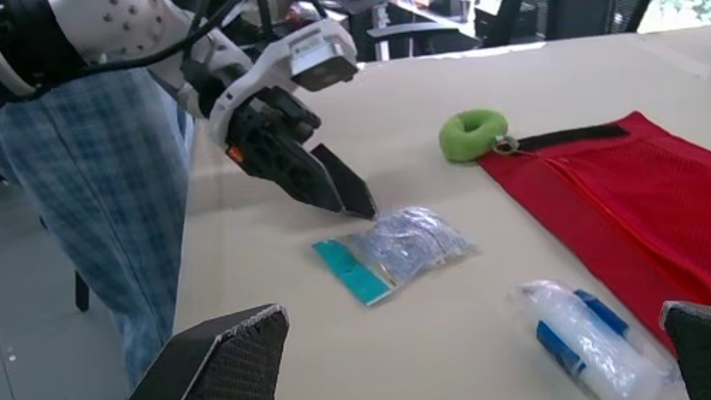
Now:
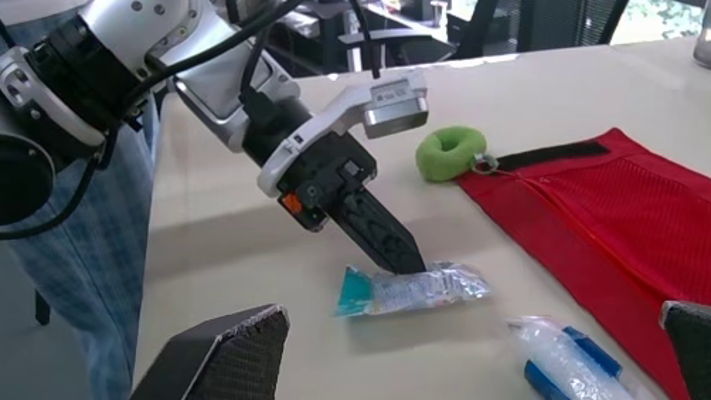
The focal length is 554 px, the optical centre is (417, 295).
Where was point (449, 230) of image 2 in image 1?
[469, 206]
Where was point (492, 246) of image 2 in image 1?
[509, 220]
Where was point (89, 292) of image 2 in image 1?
[127, 274]
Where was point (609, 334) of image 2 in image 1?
[621, 301]
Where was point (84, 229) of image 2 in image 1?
[123, 214]
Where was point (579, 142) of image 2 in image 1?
[600, 125]
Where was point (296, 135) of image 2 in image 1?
moved
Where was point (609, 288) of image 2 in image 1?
[622, 259]
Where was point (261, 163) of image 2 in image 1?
moved
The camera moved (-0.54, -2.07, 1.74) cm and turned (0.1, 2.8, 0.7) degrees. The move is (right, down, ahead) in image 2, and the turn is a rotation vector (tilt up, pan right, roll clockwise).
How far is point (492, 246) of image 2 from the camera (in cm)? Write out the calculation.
Same point in image 1: (509, 220)
Lens distortion: small
Without the rotation = (509, 220) rotated by (-0.1, -2.8, -0.7) degrees = (480, 221)
Disparity in y = 221 - 246 = -25 px
Pixels from centre = 221 - 295 = -74 px
Depth = (focal length * move down - pixels from centre * move ahead) / disparity = (554 * (-2.07) - (-74) * 1.74) / (-25) = (-1146.78 - (-128.76)) / (-25) = -1018.02 / (-25) = 40.7 cm
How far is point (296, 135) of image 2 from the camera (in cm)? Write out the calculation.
Same point in image 1: it moved, so can't triangulate
Estimated depth: about 32.6 cm
